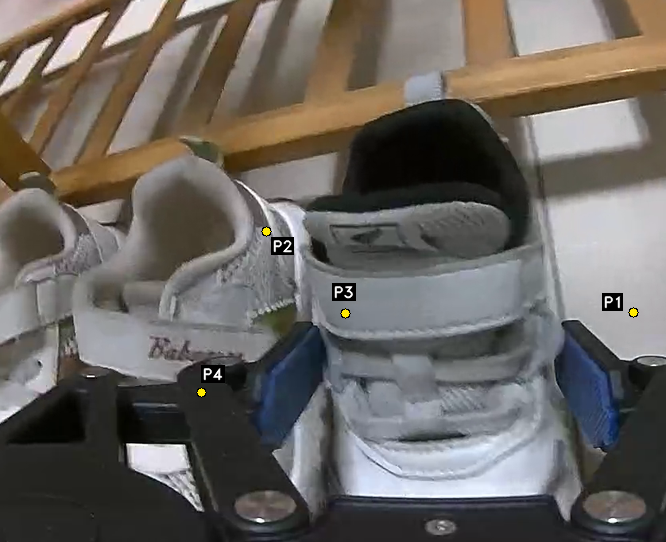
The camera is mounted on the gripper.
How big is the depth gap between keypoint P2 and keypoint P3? 0.061m
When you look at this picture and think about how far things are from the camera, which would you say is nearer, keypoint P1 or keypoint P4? keypoint P4
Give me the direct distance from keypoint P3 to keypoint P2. 0.069m
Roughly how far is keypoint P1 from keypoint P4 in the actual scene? 0.149m
